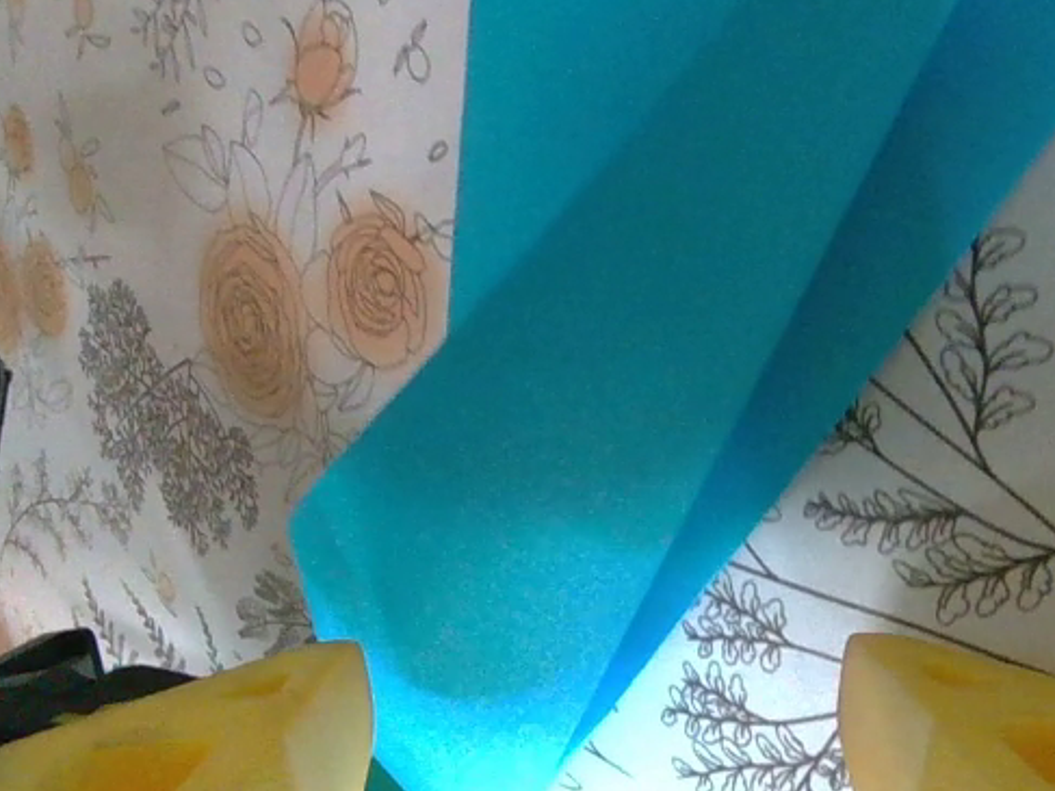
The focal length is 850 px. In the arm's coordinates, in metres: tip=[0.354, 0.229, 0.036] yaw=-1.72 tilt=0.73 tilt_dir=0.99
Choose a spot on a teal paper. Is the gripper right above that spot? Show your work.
Teal paper: at (731, 167)
Where the gripper would land: (697, 617)
Error right in the picture: about 0.008 m
Error up in the picture: about 0.055 m
Picture right, in the arm's axes = (cos(yaw), sin(yaw)) = (cos(-1.72), sin(-1.72)) = (-0.149, -0.989)
Picture up, in the arm's axes = (-sin(yaw), cos(yaw)) = (0.989, -0.149)
Move = error right * picture right + error up * picture up = 0.008 * (-0.149, -0.989) + 0.055 * (0.989, -0.149) = (0.053, -0.016) m
Target = tip + move = (0.354, 0.229) + (0.053, -0.016) = (0.407, 0.213) m
Length of the move = sqrt(0.053^2 + (-0.016)^2) = 0.055 m
Lined up (within 0.02 m)? 0.055 >= 0.02, so no
